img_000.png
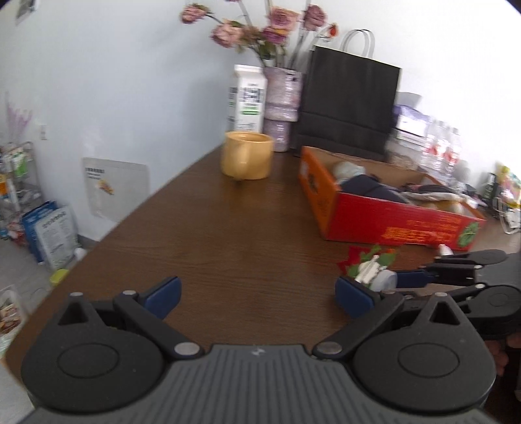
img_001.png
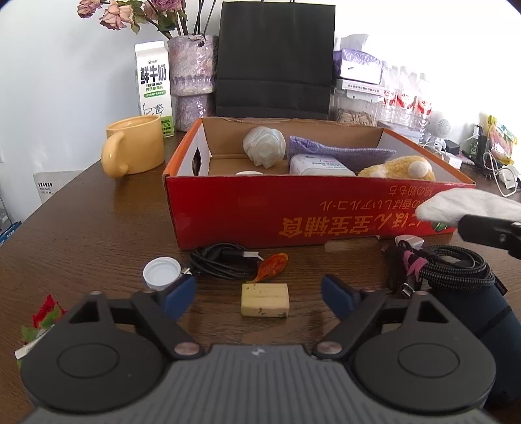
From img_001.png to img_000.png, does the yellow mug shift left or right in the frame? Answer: Right
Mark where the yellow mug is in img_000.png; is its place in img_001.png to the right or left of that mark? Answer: Left
